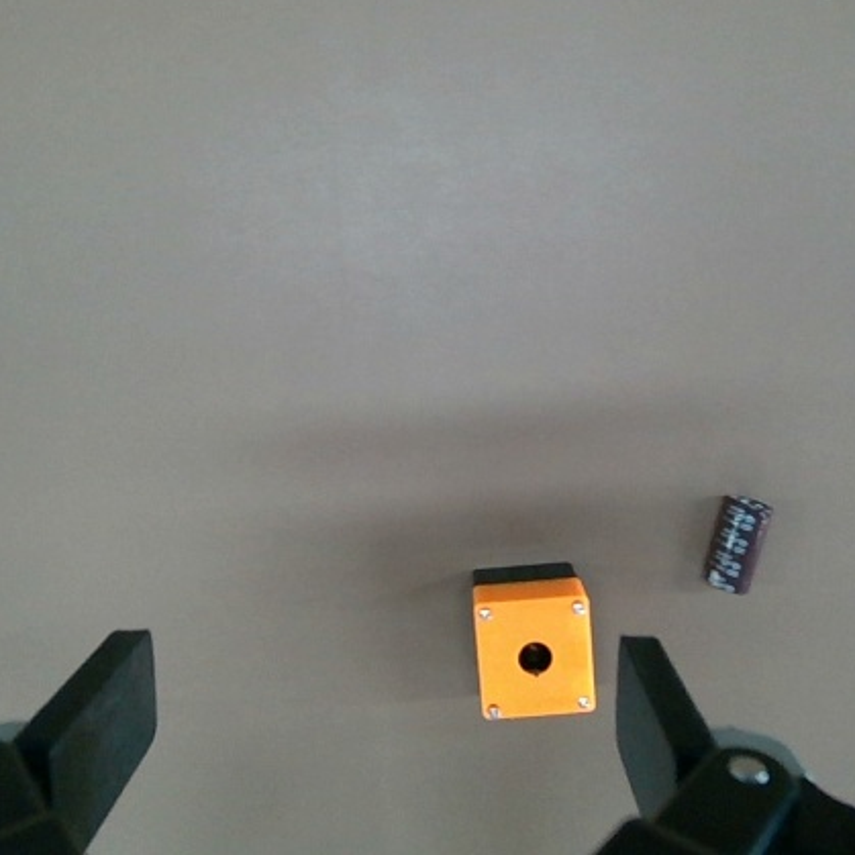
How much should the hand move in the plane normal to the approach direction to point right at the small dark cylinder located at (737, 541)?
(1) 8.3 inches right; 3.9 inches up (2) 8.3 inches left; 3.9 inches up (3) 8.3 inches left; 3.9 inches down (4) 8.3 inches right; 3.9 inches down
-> (4) 8.3 inches right; 3.9 inches down
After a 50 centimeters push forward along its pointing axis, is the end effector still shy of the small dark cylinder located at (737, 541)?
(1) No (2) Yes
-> (1) No
